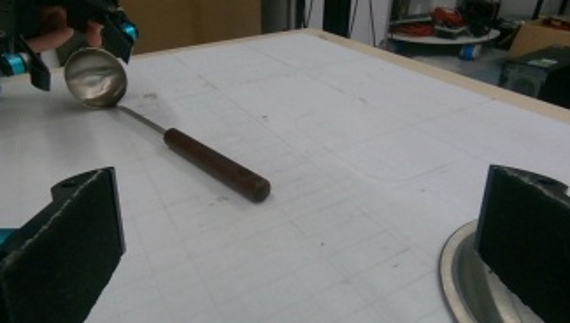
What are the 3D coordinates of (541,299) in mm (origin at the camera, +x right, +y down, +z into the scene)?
(52, 28, 81)

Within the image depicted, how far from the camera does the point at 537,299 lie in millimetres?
82

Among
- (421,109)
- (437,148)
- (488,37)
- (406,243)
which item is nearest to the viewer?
(406,243)

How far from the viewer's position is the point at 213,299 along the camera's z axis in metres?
0.20

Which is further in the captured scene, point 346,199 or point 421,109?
point 421,109

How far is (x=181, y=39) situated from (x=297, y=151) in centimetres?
186.0

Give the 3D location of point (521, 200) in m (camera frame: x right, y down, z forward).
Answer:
(0.051, 0.008, 0.085)

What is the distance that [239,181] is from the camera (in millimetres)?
276

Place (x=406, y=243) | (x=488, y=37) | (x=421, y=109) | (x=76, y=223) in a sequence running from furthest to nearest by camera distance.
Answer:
(x=488, y=37)
(x=421, y=109)
(x=406, y=243)
(x=76, y=223)

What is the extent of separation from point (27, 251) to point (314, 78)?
0.48 m

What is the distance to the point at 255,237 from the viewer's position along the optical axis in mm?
242

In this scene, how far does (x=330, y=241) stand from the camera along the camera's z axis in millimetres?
240

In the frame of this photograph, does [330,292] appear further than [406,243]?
No

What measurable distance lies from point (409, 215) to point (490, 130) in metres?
0.17

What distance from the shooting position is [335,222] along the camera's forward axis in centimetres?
25.7

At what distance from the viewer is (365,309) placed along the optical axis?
19.7 cm

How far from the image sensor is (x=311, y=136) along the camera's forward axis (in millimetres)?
366

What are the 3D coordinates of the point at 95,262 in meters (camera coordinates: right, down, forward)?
(-0.038, 0.020, 0.073)

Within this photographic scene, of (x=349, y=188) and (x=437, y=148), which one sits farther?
(x=437, y=148)

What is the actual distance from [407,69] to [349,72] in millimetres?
82

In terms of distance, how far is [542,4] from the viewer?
10.279 ft

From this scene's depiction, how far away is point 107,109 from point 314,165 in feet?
0.85

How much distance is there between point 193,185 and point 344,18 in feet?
4.62
